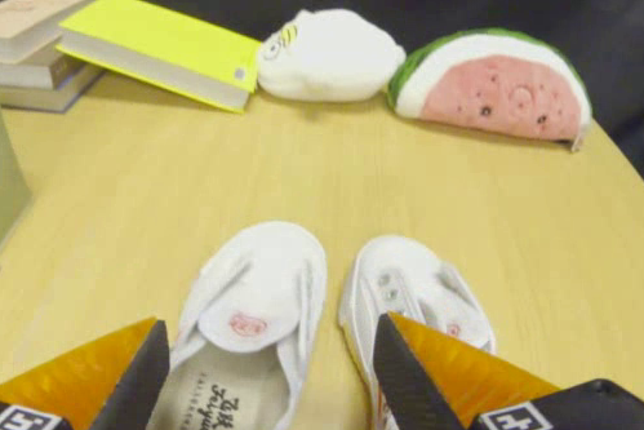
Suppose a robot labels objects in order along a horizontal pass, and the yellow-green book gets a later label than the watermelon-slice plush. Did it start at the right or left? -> Right.
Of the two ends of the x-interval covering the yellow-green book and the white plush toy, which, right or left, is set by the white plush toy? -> Right.
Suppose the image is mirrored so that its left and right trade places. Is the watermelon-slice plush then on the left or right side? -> Left.
